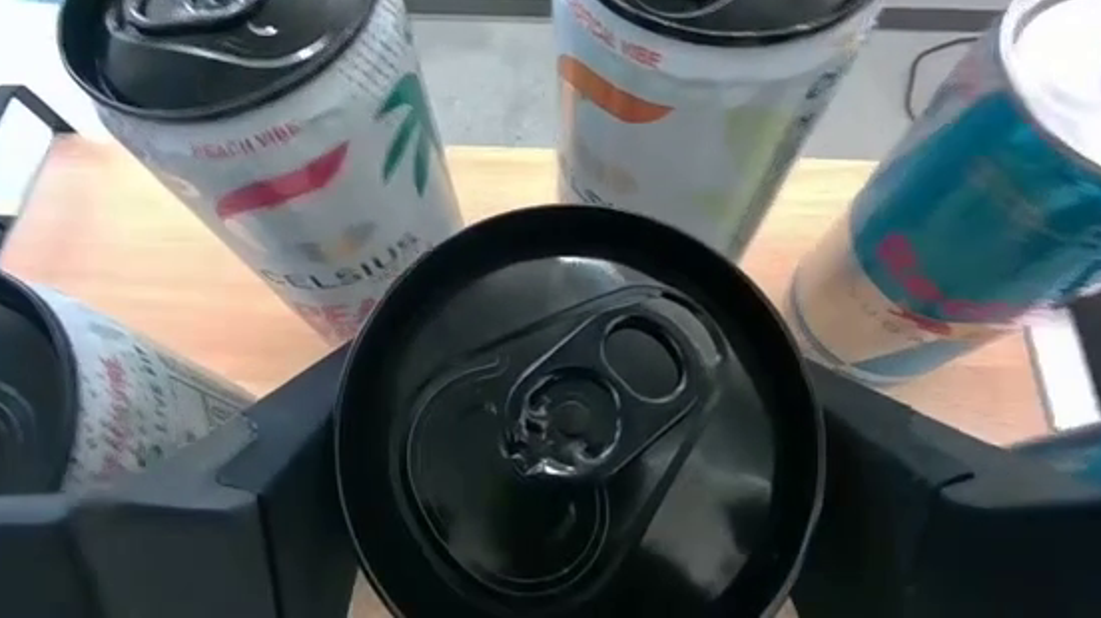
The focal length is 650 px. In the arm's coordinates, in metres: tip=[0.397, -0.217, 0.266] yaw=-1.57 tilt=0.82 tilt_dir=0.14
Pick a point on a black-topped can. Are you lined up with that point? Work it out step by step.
Black-topped can: at (573, 399)
Going straight down, the gripper lands at: (572, 369)
Error right in the image ≈ 0.001 m
Error up in the image ≈ -0.012 m
Image right, in the arm's axes = (cos(yaw), sin(yaw)) = (cos(-1.57), sin(-1.57)) = (0.001, -1.000)
Image up, in the arm's axes = (-sin(yaw), cos(yaw)) = (1.000, 0.001)
Move = error right × image right + error up × image up = 0.001 × (0.001, -1.000) + (-0.012) × (1.000, 0.001) = (-0.012, -0.001) m
Goal = tip + move = (0.397, -0.217) + (-0.012, -0.001) = (0.385, -0.218) m
Length of the move = √((-0.012)² + (-0.001)²) = 0.012 m
Lined up (within 0.02 m)? 0.012 < 0.02, so yes
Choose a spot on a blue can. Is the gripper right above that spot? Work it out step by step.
Blue can: at (990, 200)
Going straight down, the gripper lands at: (572, 369)
Error right in the image ≈ 0.081 m
Error up in the image ≈ 0.034 m
Image right, in the arm's axes = (cos(yaw), sin(yaw)) = (cos(-1.57), sin(-1.57)) = (0.001, -1.000)
Image up, in the arm's axes = (-sin(yaw), cos(yaw)) = (1.000, 0.001)
Move = error right × image right + error up × image up = 0.081 × (0.001, -1.000) + 0.034 × (1.000, 0.001) = (0.034, -0.081) m
Goal = tip + move = (0.397, -0.217) + (0.034, -0.081) = (0.431, -0.298) m
Length of the move = √(0.034² + (-0.081)²) = 0.088 m
Lined up (within 0.02 m)? 0.088 ≥ 0.02, so no
